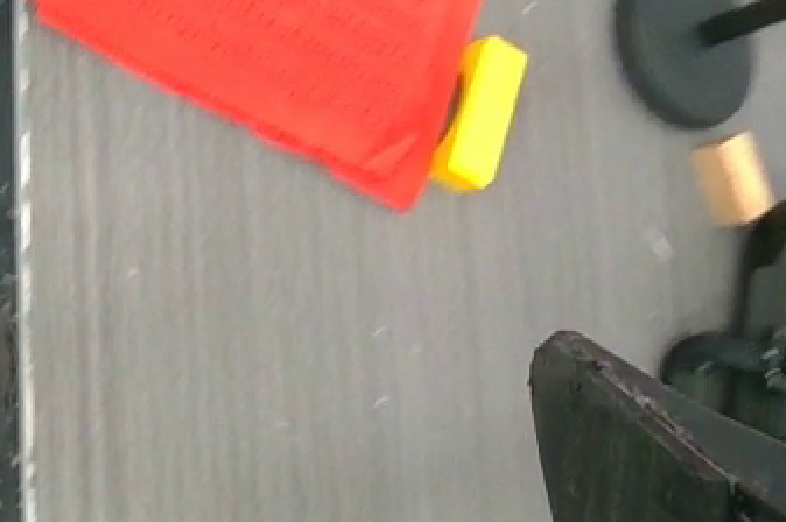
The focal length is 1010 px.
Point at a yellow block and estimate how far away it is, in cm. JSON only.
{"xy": [495, 59], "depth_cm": 52.2}
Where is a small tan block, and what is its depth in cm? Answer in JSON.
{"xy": [728, 168], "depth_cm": 60.0}
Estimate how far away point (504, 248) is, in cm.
54.4
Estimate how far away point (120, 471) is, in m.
0.434
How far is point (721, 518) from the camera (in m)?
0.083
